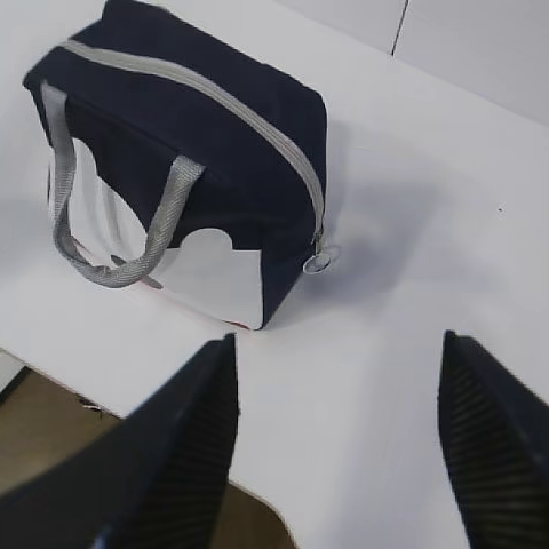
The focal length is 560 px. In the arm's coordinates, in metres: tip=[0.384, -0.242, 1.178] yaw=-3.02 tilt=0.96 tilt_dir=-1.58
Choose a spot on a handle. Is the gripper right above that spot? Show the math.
Handle: pixel (184, 174)
Going straight down, the gripper lands at: (244, 523)
Offset right in the image ~ -0.061 m
Offset up in the image ~ 0.188 m
Image right, in the arm's axes = (cos(yaw), sin(yaw)) = (cos(-3.02), sin(-3.02)) = (-0.993, -0.121)
Image up, in the arm's axes = (-sin(yaw), cos(yaw)) = (0.121, -0.993)
Move = offset right * image right + offset up * image up = -0.061 * (-0.993, -0.121) + 0.188 * (0.121, -0.993) = (0.083, -0.179) m
Target = tip + move = (0.384, -0.242) + (0.083, -0.179) = (0.467, -0.421) m
Distance to move = sqrt(0.083**2 + (-0.179)**2) = 0.197 m
Lined up (within 0.02 m)? 0.197 >= 0.02, so no
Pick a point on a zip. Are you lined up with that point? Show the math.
Zip: pixel (172, 71)
Going straight down, the gripper lands at: (244, 523)
Offset right in the image ~ -0.078 m
Offset up in the image ~ 0.269 m
Image right, in the arm's axes = (cos(yaw), sin(yaw)) = (cos(-3.02), sin(-3.02)) = (-0.993, -0.121)
Image up, in the arm's axes = (-sin(yaw), cos(yaw)) = (0.121, -0.993)
Move = offset right * image right + offset up * image up = -0.078 * (-0.993, -0.121) + 0.269 * (0.121, -0.993) = (0.110, -0.258) m
Target = tip + move = (0.384, -0.242) + (0.110, -0.258) = (0.494, -0.500) m
Distance to move = sqrt(0.110**2 + (-0.258)**2) = 0.280 m
Lined up (within 0.02 m)? 0.280 >= 0.02, so no
